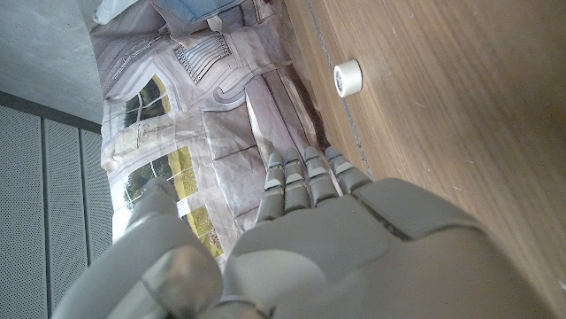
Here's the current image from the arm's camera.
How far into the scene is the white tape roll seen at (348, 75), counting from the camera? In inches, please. 10.4
